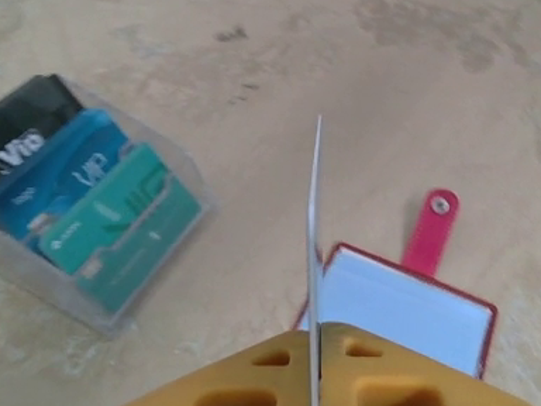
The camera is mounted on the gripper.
Prompt: Can you estimate how wide the blue credit card seen at (90, 145) actually is? Use centimeters.
Response: about 3.4 cm

Prompt: Please report the distance between the lens and the blue credit card seen at (90, 145). Use centimeters.
Response: about 32.7 cm

Prompt: Give an estimate of the overall length of the blue credit card seen at (90, 145). Use centimeters.
Response: about 8.8 cm

